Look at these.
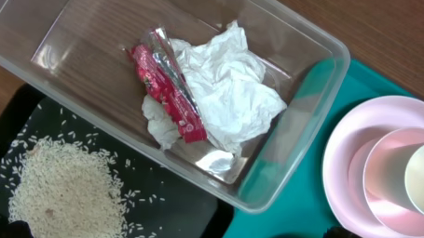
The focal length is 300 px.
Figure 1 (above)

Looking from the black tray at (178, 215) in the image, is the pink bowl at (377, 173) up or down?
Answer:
up
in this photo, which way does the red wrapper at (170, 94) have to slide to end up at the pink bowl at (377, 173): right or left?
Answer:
right
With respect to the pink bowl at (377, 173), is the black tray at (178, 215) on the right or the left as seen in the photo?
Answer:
left
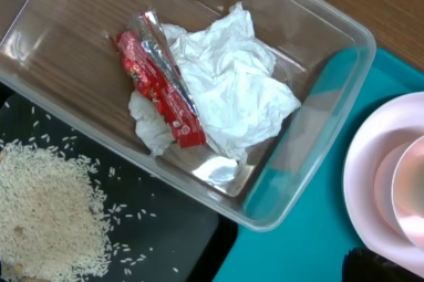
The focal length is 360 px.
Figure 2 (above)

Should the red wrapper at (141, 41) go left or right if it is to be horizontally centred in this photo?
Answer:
right
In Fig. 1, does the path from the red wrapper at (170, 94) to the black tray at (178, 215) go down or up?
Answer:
down
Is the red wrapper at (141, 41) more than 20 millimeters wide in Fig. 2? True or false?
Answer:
true
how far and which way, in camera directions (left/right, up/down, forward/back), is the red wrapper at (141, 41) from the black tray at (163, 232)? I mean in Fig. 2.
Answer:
19 millimeters to the left; 182 millimeters up; 40 millimeters back
